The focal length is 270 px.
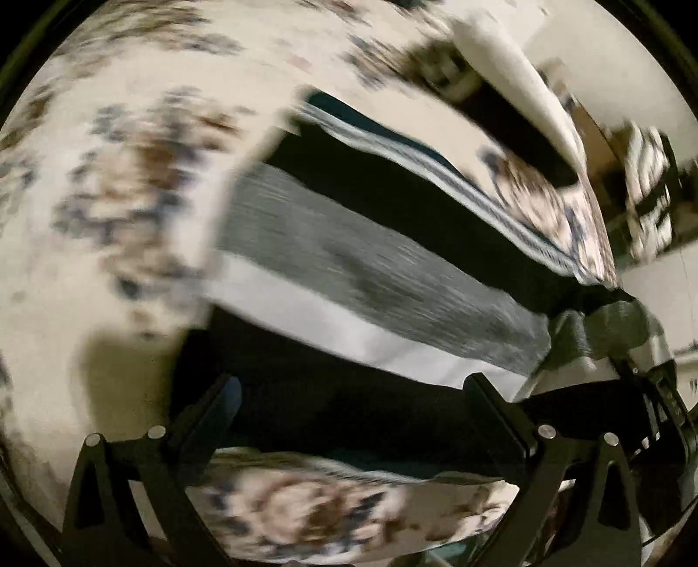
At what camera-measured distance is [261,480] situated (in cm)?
17.7

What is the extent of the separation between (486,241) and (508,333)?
94 millimetres

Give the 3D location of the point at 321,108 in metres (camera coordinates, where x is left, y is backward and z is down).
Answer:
(0.027, -0.198, -0.169)

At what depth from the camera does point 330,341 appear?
0.598 feet

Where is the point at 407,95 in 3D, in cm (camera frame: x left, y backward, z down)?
(-7.6, -28.4, -27.2)

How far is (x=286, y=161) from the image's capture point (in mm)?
189

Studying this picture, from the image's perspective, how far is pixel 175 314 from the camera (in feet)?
0.53

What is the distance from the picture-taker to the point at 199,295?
0.17 m

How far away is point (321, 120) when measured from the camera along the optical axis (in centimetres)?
20.1

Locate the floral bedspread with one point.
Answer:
(109, 175)

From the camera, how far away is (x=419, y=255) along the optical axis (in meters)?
0.20

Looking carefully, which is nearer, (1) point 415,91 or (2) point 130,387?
(2) point 130,387

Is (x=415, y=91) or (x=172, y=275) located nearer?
(x=172, y=275)

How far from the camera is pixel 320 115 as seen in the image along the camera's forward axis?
0.655 ft

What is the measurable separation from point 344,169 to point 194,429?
0.658 feet

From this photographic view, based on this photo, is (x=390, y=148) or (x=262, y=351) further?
(x=390, y=148)

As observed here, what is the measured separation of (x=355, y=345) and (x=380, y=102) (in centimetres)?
28.2

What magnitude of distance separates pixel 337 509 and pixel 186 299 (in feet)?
0.73

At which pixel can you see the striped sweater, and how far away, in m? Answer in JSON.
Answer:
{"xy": [371, 279], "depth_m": 0.187}
